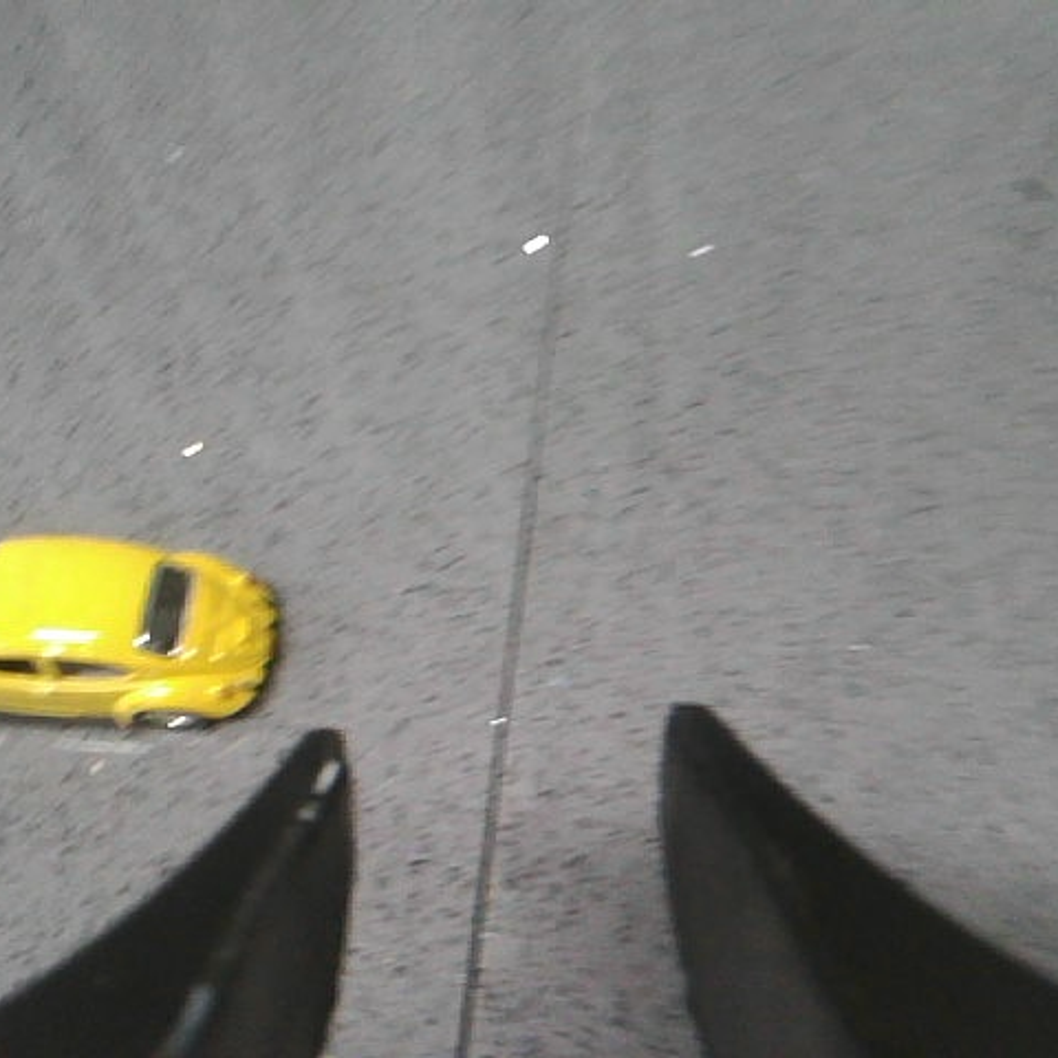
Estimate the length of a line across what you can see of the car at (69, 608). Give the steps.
Real span ≈ 4.8 cm
Edges: (66, 718), (72, 537)
Apparent span = √((72 − 66)² + (718 − 537)²) = 181 px
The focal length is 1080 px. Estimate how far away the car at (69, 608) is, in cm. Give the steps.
Depth = focal length × real span / apparent span = 1080 × 4.8 / 181 = 28.6 cm
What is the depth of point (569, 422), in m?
0.35
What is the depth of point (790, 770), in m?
0.28
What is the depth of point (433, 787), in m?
0.28
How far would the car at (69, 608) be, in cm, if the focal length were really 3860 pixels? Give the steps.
Depth = focal length × real span / apparent span = 3860 × 4.8 / 181 = 102.4 cm
